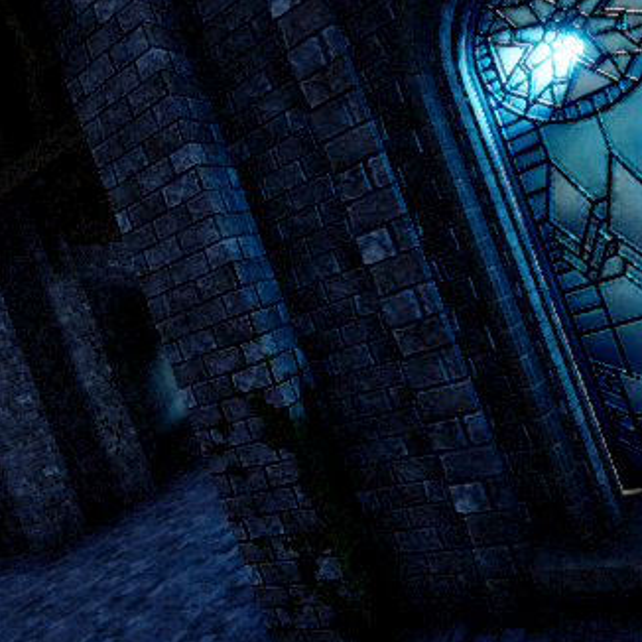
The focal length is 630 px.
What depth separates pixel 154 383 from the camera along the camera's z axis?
15.9 meters

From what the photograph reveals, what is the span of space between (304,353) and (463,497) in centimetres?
161

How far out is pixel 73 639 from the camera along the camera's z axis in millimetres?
7199

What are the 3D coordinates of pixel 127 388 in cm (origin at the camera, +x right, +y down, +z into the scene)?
(-461, 157, 1448)

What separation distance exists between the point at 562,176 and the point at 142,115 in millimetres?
3100

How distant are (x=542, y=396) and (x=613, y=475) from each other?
95 cm

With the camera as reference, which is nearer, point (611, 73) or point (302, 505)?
point (611, 73)

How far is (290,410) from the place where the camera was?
475cm

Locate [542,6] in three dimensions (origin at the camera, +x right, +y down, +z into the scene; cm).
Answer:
(144, -208, 428)

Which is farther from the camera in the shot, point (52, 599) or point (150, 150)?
point (52, 599)

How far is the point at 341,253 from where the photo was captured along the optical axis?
483cm

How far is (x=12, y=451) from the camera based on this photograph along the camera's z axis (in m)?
11.5

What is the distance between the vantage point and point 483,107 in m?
4.56

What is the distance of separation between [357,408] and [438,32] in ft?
9.02

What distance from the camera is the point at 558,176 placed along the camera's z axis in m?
4.45

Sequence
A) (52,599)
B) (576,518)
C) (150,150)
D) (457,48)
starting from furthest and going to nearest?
(52,599) > (150,150) > (457,48) > (576,518)

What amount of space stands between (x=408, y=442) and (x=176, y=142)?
288 centimetres

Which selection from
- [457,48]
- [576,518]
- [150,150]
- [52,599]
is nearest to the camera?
[576,518]

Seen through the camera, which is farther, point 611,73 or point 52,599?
point 52,599

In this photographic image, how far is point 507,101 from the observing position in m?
4.49

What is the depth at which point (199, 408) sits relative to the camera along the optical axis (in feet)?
16.7

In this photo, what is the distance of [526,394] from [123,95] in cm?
370

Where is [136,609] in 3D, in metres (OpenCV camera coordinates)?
(-2.26, 3.49, 7.53)
